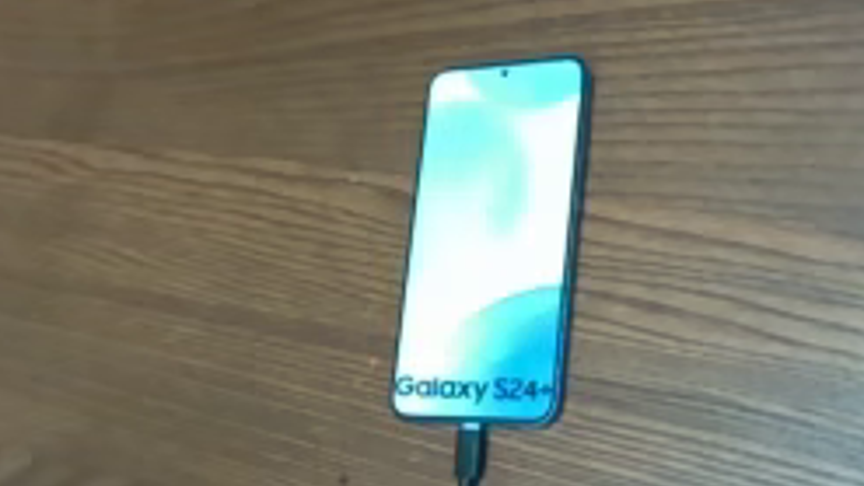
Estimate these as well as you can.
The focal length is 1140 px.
Q1. Tell me how long the phone is, end to end. Tell me briefly.
A1. Looks like 6in.

Q2. What depth does the camera see the phone at? Tell me briefly.
A2. Roughly 19in.

